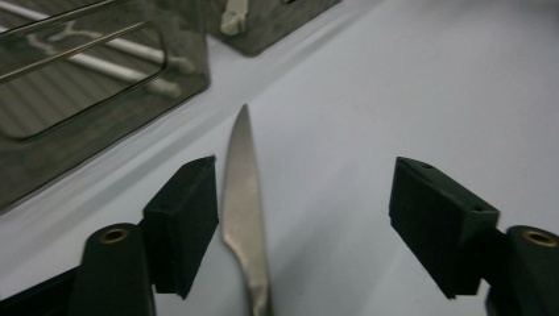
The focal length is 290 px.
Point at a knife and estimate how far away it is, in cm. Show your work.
Location: (243, 236)
Edge pixels: (223, 214), (261, 210)
Span in the image = √((261 − 223)² + (214 − 210)²) = 38 px
True span ≈ 2.1 cm
Distance = focal length × true span ÷ span in the image = 290 × 2.1 ÷ 38 = 16.0 cm
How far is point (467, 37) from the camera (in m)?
0.279
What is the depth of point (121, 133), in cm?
17.5
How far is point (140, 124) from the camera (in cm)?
18.2
